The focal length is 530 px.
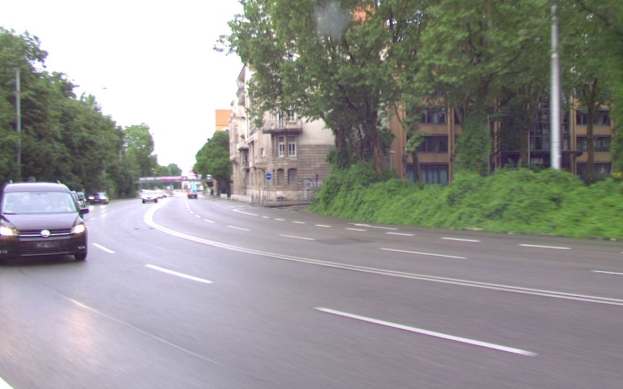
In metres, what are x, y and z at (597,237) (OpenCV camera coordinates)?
(9.65, 1.40, 16.96)

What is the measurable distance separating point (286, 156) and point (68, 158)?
28.5 metres

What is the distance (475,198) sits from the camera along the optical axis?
895 inches

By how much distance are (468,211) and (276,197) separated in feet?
126

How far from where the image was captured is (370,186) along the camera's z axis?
99.7 feet

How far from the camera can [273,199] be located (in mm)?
60459

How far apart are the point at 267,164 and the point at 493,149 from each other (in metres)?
40.9

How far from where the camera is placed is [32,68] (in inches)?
2140

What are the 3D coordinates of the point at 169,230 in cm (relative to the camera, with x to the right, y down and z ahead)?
(-602, 151, 2366)

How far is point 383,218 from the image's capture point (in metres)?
27.2

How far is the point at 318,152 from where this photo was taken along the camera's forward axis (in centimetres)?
5853

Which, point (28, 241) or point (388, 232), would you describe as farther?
point (388, 232)

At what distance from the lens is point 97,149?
83.7m

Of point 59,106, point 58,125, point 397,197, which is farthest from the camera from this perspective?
point 59,106

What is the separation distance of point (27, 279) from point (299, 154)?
48468 mm

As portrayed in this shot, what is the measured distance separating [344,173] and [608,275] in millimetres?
31399

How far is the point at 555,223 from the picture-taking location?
18.5 meters

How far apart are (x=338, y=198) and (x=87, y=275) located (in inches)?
974

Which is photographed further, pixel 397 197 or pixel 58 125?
pixel 58 125

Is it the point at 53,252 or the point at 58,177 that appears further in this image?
the point at 58,177

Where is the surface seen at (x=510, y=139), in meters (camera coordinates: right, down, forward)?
(21.34, -5.74, 54.60)

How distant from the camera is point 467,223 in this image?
71.4 ft

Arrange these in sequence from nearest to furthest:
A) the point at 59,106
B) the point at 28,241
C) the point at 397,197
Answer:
the point at 28,241, the point at 397,197, the point at 59,106
